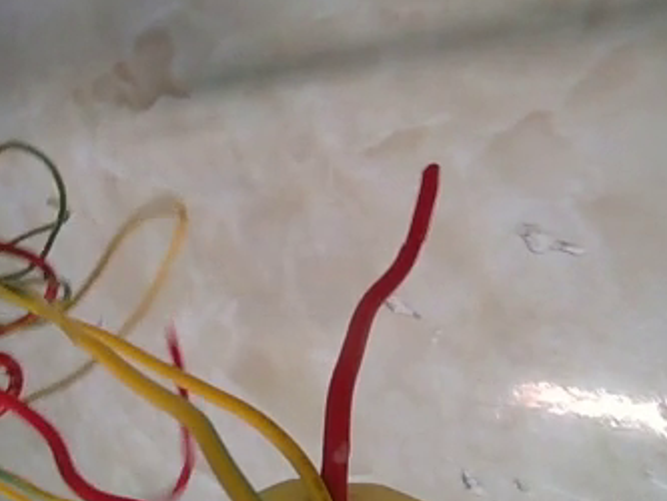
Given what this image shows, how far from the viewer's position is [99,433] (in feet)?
1.26

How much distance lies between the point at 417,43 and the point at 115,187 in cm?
16.3

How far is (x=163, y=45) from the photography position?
27.1cm

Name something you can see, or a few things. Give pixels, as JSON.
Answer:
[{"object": "thin red cable", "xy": [383, 279]}]

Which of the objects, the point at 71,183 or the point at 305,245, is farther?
the point at 71,183

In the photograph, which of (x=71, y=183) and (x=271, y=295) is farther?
(x=71, y=183)

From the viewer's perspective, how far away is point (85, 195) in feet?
1.10

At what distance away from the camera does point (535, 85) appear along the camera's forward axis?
0.18m

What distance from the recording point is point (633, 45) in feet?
0.53

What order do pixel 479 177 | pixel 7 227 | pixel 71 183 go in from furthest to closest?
pixel 7 227
pixel 71 183
pixel 479 177

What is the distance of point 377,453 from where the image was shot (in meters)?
0.25

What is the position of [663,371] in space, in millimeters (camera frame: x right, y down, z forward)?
(74, 27, 176)

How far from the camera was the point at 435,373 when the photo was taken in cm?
22.3

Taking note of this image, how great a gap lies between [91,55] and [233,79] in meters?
0.08

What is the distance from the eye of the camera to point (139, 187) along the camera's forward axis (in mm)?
303

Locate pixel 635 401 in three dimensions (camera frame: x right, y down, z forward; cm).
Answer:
(7.0, 3.5, 18.3)

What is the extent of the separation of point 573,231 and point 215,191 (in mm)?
132

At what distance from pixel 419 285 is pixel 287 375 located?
72mm
